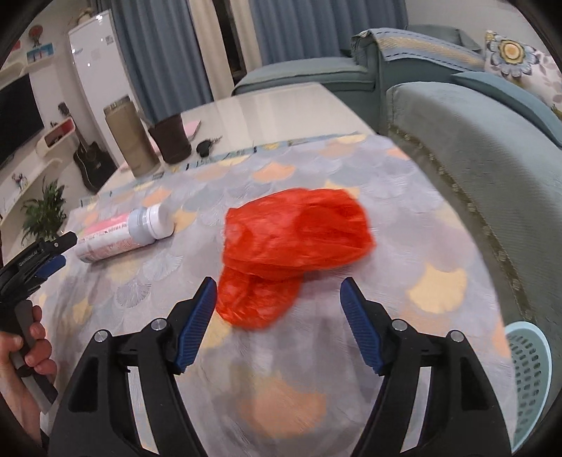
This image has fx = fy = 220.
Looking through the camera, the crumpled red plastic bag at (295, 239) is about 14 centimeters away.
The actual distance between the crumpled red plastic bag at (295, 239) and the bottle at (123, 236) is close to 20 centimeters.
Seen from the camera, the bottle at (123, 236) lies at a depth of 20 centimeters.
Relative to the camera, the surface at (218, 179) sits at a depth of 30 centimeters.
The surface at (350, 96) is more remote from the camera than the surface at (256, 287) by 75 centimeters.
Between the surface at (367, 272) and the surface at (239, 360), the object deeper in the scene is the surface at (367, 272).
